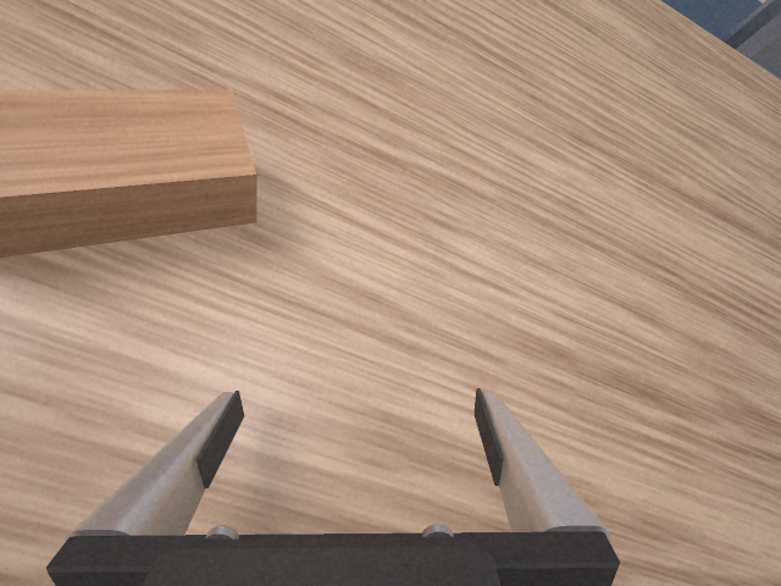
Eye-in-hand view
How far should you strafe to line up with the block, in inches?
left: 2.7

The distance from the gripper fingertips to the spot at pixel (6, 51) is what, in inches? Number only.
7.3

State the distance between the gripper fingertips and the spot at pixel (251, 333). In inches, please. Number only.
1.9

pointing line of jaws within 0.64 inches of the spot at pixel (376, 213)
no

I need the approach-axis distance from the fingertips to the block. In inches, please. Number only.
1.0

